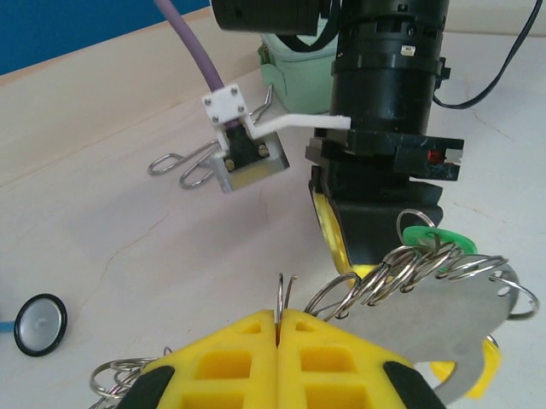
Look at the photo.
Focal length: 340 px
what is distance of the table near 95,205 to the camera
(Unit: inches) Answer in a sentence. The distance between the lens and the table near 95,205 is 15.8 inches.
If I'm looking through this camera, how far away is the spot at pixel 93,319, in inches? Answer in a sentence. Measured from the camera, the spot at pixel 93,319 is 10.6 inches away.
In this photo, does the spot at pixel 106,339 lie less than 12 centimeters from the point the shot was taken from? No
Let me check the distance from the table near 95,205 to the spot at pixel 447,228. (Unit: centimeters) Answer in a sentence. As the crow flies, the table near 95,205 to the spot at pixel 447,228 is 38.0 centimeters.
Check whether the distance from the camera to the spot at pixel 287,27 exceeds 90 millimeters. Yes
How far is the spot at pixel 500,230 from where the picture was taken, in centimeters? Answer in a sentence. The spot at pixel 500,230 is at a depth of 26.2 centimeters.
